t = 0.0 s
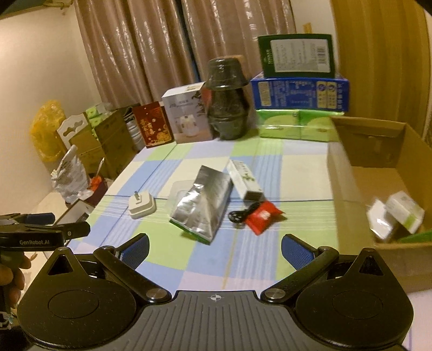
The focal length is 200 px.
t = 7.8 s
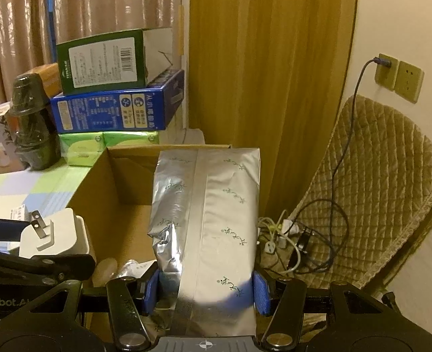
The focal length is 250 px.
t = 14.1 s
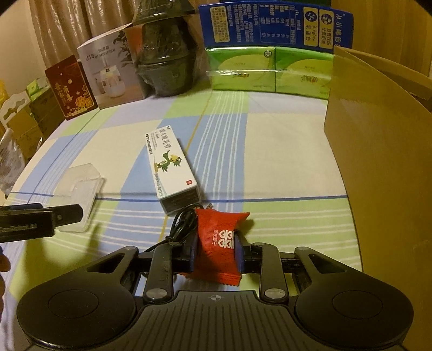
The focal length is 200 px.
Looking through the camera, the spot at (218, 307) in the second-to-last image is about 105 millimeters away.
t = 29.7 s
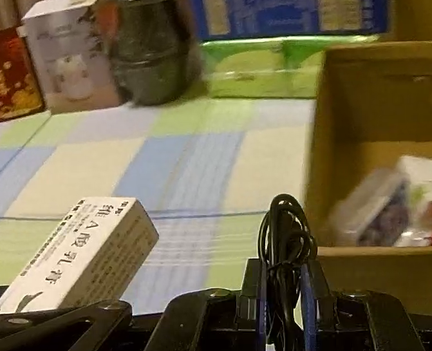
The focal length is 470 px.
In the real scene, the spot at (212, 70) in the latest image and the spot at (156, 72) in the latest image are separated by 83 millimeters, point to point.
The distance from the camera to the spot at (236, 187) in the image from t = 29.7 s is 532 millimeters.
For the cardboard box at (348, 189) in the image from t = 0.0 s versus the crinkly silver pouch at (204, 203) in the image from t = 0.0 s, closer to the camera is the cardboard box.
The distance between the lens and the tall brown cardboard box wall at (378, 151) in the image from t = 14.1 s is 112 millimeters.
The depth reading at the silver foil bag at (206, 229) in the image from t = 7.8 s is 126 millimeters.
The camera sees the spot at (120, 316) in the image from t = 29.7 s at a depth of 86 millimeters.
